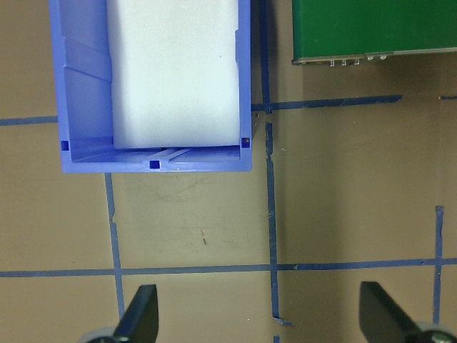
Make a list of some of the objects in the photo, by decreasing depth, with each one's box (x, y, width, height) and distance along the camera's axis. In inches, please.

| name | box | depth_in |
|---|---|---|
| white foam sheet | [107, 0, 133, 149] | 17.4 |
| green box | [293, 0, 164, 65] | 15.1 |
| blue plastic bin | [50, 0, 202, 173] | 14.7 |

